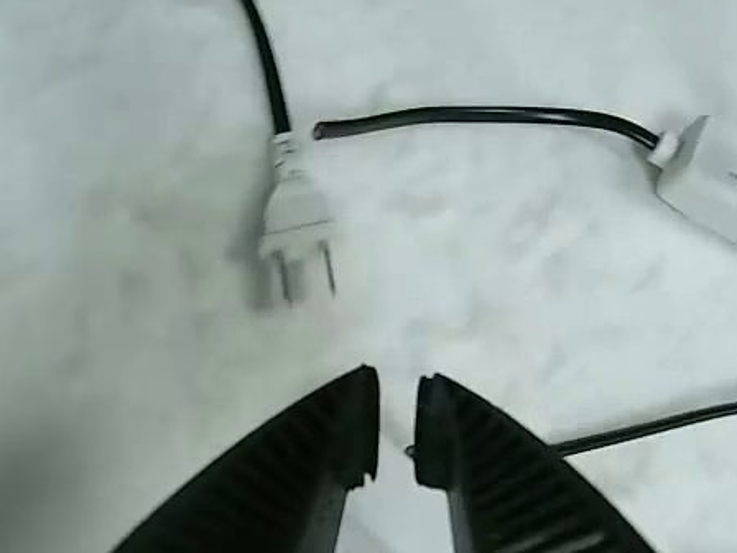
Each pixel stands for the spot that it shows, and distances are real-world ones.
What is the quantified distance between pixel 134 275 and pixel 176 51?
7.5cm

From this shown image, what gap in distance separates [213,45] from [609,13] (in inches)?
5.62

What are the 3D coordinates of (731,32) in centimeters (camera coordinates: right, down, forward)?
(13.8, -9.3, 28.0)

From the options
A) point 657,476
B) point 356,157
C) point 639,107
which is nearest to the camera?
point 657,476

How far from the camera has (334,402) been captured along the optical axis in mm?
126

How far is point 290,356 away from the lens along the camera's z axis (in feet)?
0.684

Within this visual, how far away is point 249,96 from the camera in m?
0.236

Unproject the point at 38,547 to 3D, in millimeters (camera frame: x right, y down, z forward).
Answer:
(-79, 65, 183)

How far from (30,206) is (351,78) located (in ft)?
0.339

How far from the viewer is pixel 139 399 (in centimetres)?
19.9

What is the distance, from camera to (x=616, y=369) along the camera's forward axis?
0.731ft

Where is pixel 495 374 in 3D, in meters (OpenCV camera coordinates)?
(0.037, 0.029, 0.216)

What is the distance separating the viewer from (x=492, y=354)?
0.716 feet

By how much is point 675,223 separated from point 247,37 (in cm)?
15.3

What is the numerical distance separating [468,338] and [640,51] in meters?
0.131

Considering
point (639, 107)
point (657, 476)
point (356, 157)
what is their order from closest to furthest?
point (657, 476)
point (356, 157)
point (639, 107)

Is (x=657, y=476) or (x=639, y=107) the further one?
(x=639, y=107)

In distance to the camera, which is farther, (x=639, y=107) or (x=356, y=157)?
(x=639, y=107)

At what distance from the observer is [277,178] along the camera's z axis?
0.733 ft

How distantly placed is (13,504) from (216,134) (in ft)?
0.376

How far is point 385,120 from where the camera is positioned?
0.232 m

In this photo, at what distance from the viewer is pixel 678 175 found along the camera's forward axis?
0.236m

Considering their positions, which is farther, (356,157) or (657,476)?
(356,157)
